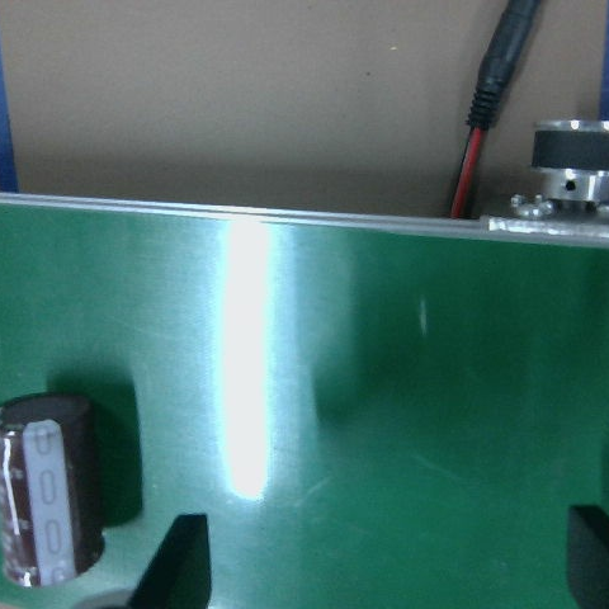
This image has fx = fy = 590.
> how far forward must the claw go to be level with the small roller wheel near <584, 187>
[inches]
0.3 inches.
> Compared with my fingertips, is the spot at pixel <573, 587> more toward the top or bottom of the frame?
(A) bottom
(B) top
A
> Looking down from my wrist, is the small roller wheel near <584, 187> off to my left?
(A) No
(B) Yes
A
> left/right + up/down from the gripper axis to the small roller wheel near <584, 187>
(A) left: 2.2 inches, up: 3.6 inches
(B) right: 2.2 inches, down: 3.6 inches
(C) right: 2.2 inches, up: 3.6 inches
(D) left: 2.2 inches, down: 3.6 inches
C
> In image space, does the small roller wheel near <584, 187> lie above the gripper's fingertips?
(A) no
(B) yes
B
